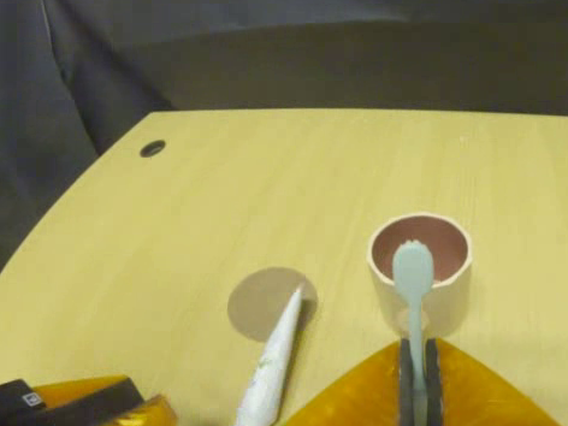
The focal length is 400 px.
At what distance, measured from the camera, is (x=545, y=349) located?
0.245 metres

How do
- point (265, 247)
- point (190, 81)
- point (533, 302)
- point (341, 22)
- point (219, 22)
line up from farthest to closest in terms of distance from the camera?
point (190, 81) → point (219, 22) → point (341, 22) → point (265, 247) → point (533, 302)

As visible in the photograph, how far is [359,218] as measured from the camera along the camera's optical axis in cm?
43.5

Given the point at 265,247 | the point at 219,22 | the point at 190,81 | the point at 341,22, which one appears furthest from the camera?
the point at 190,81

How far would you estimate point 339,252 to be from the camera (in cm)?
40.2

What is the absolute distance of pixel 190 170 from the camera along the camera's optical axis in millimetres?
617

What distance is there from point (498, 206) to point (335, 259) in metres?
0.191

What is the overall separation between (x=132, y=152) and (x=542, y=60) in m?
0.746

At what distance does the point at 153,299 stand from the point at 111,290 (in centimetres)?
8.0

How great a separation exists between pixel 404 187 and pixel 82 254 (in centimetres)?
47.9

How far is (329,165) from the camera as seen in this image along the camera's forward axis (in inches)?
20.75

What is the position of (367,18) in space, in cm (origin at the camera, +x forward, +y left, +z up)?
(49.7, -9.9, 31.5)

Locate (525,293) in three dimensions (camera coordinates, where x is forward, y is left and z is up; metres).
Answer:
(0.293, -0.206, -0.083)

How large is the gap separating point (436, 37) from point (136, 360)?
0.584 meters

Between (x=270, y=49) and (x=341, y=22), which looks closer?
(x=341, y=22)

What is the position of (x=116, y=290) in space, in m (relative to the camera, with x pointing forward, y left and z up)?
(0.454, 0.217, -0.105)

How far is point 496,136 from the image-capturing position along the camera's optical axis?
0.481 meters

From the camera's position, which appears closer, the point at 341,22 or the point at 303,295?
the point at 303,295

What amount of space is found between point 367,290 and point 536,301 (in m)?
0.154

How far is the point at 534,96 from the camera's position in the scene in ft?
1.545

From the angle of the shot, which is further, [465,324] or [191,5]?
[191,5]

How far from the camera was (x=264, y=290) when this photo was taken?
1.270 ft

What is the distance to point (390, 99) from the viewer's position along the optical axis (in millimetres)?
589
